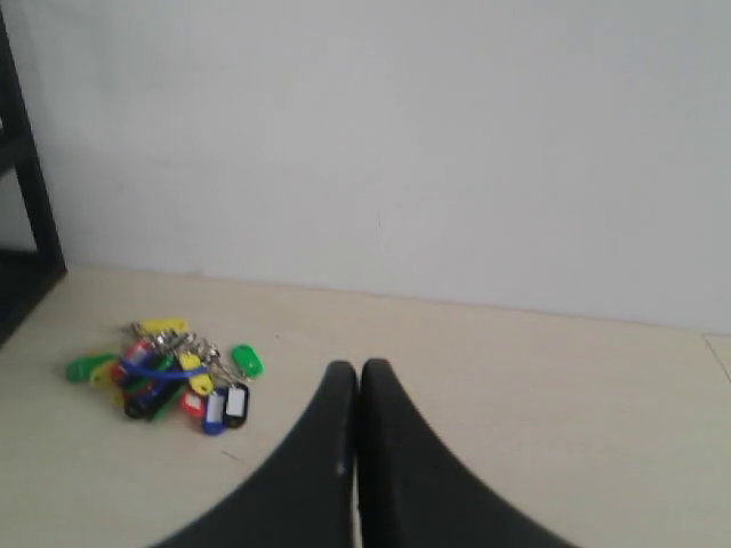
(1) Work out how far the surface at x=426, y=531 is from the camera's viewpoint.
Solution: 61 millimetres, roughly.
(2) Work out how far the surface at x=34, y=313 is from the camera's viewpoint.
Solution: 598 millimetres, roughly.
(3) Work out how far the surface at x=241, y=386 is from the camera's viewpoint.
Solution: 520 millimetres, roughly.
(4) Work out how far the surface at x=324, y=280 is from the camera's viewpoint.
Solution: 654 millimetres, roughly.
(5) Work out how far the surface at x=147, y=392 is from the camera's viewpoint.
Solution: 489 millimetres, roughly.
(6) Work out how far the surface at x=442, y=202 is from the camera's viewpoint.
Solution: 584 millimetres, roughly.
